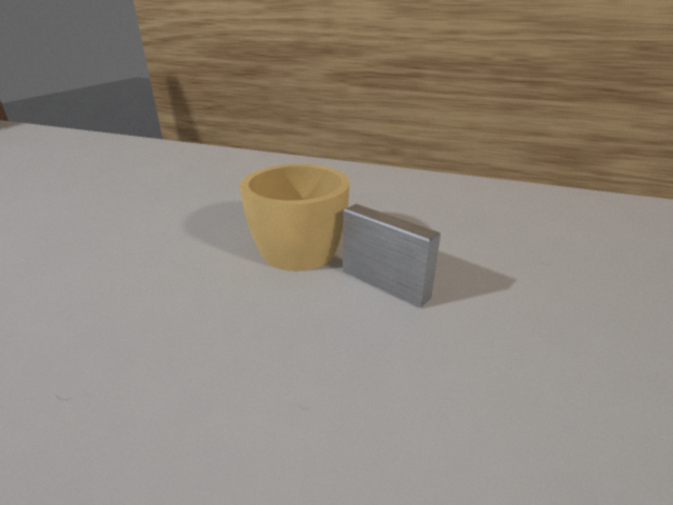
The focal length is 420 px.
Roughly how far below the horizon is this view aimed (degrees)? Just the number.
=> 31
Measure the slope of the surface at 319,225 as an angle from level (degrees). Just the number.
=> 84
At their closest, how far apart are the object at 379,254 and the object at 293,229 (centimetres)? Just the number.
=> 0.5
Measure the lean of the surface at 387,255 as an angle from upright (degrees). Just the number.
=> 0
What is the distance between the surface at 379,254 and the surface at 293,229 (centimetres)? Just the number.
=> 4.7
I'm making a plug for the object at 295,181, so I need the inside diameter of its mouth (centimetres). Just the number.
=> 5.3
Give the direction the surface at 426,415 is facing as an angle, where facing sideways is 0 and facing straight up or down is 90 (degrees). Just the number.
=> 90
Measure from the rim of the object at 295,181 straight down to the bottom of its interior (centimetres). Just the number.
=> 4.1
